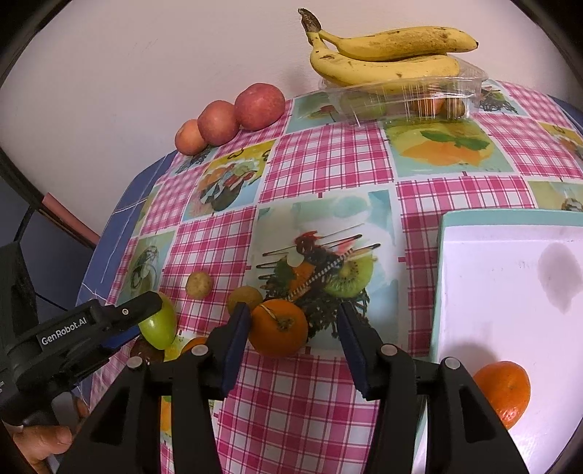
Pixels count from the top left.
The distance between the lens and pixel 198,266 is 21 cm.
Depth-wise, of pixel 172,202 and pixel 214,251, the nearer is pixel 214,251.
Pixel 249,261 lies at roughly 18 cm from the camera.
